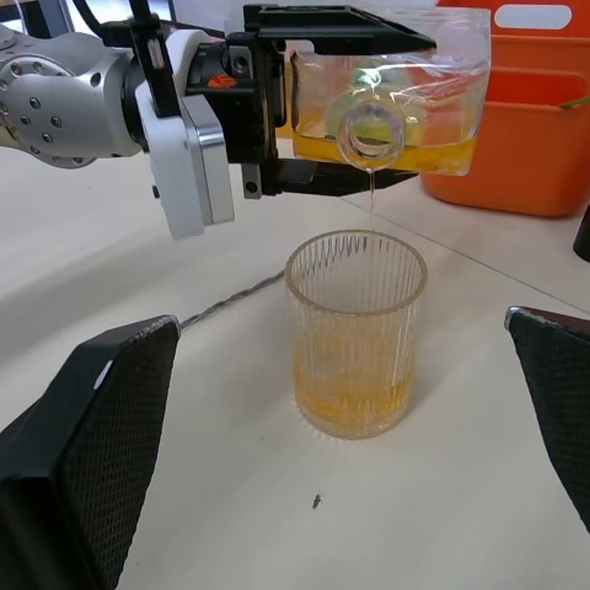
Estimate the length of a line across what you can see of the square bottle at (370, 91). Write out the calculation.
Actual size ≈ 8.7 cm
Edge pixels: (291, 91), (486, 91)
Apparent size = 486 - 291 = 195 px
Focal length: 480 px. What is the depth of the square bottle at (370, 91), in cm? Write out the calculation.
Distance = focal length * actual size / apparent size = 480 * 8.7 / 195 = 21.4 cm
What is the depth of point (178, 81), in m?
0.198
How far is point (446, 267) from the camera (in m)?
0.379
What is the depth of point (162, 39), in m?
0.168
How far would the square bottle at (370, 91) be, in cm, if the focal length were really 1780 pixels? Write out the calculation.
Distance = focal length * actual size / apparent size = 1780 * 8.7 / 195 = 79.4 cm
